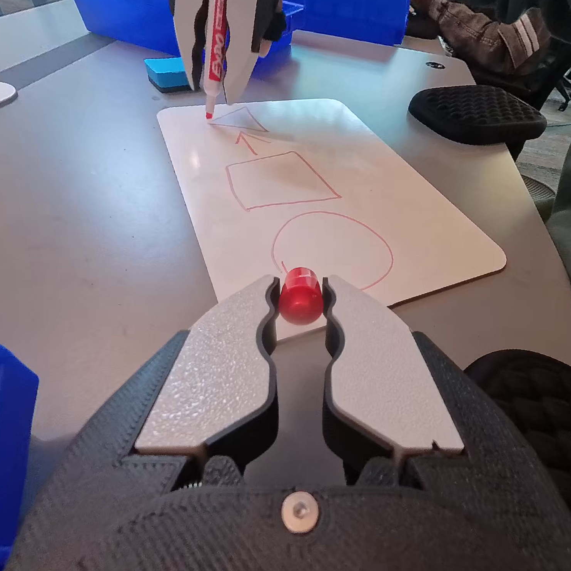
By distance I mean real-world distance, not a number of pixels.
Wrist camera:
distance pixel (493, 344) to pixel (556, 416) = 5.4 centimeters
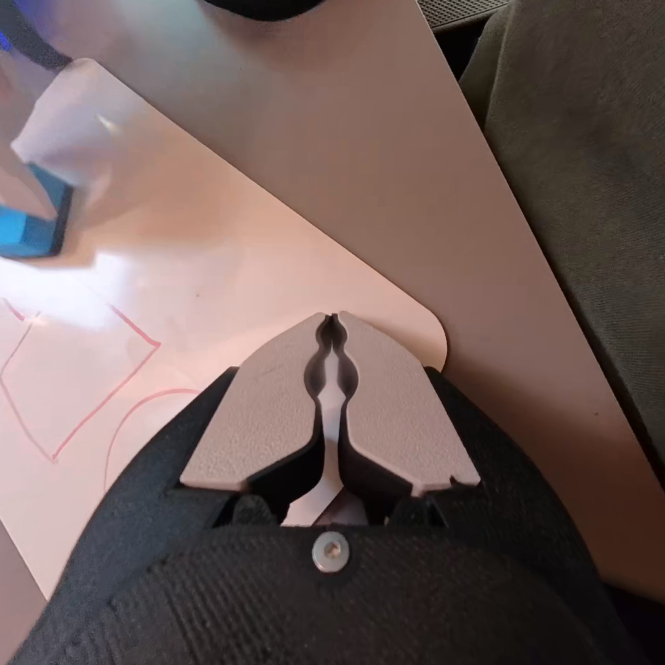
distance pixel (197, 313) to pixel (568, 258) = 17.7 centimeters
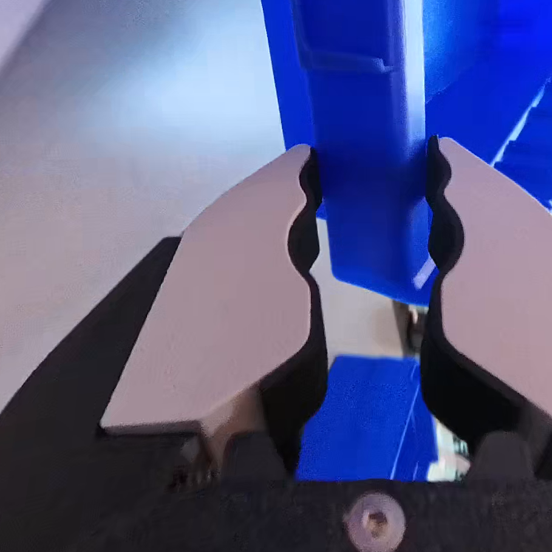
distance pixel (218, 538) to pixel (186, 379) = 2.3 centimeters
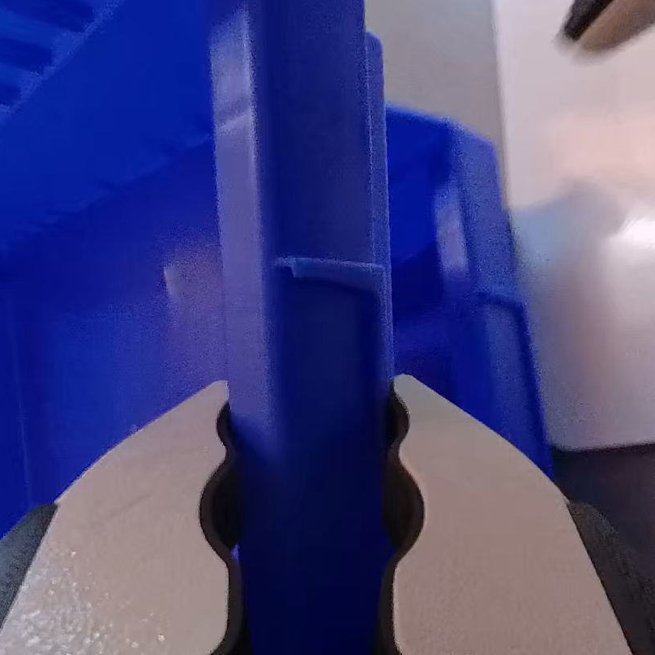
distance pixel (412, 229) to pixel (558, 366) = 8.6 centimeters
